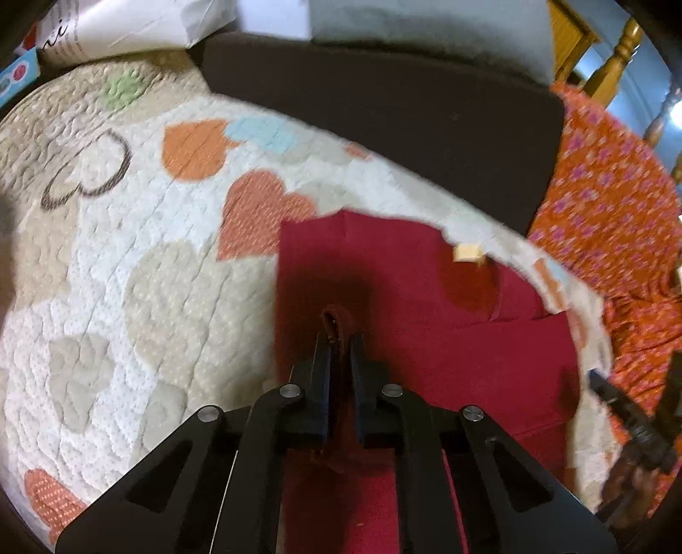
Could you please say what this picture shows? It shows a black gripper holding a pinched-up fold of a dark red garment that is lying on a quilted, heart-patterned cover.
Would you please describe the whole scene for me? A black two-jawed gripper reaches in from the bottom of the view and pinches a fold of a dark red garment on a pale quilted cover printed with hearts. Behind it are a dark, flat-sided object and some pale items, with a patterned orange fabric and turned wooden posts on the right. Another dark gripper-like device is partly visible at the right edge.
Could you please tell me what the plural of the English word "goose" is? It is "geese".
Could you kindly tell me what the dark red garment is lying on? The dark red garment is lying on a pale quilted cover with a heart pattern.
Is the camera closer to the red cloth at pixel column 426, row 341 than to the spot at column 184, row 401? no
